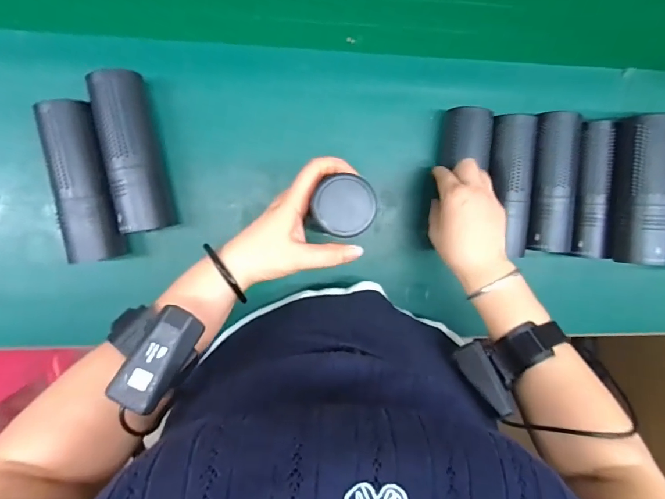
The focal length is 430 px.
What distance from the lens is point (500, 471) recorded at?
19.8cm

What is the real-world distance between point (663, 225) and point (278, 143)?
439mm

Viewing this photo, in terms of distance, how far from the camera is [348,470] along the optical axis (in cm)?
19.0

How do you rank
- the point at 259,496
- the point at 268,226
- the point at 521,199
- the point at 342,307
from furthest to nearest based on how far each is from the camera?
the point at 521,199
the point at 342,307
the point at 268,226
the point at 259,496

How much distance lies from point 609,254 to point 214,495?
496mm

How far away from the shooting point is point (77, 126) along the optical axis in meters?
0.459

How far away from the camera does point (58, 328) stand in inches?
20.35

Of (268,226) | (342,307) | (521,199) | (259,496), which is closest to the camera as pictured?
(259,496)

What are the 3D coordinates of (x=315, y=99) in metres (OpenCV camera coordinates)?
(-0.020, -0.178, 0.518)

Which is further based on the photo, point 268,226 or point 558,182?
point 558,182

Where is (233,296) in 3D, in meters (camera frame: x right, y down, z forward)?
(-0.083, 0.040, 0.375)

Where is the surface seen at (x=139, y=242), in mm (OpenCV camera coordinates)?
(-220, -8, 516)

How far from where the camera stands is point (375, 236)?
53.1 cm

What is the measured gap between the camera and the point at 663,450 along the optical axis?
3.764ft

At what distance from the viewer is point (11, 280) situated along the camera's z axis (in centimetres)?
51.0

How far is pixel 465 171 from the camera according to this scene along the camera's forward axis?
1.429 ft

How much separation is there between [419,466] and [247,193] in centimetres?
40.1

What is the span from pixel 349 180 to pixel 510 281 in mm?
178

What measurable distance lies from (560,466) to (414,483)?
0.770 feet

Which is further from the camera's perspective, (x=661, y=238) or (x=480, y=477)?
(x=661, y=238)

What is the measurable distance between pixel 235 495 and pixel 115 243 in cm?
38.3

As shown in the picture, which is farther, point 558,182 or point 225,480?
point 558,182

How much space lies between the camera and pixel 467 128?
481 millimetres
